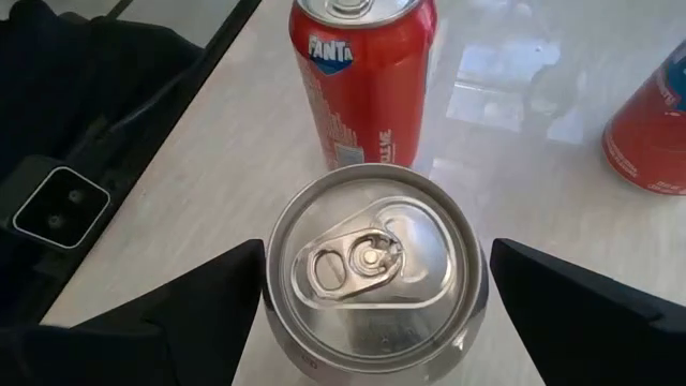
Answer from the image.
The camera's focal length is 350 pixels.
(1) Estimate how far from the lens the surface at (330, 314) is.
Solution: 9.4 cm.
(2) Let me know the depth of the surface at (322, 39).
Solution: 13.9 cm.
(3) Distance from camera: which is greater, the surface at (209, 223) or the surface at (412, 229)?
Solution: The surface at (209, 223).
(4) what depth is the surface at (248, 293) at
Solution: 9.3 cm.
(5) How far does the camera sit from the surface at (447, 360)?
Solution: 9.2 cm.
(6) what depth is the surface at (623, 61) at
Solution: 26.7 cm.
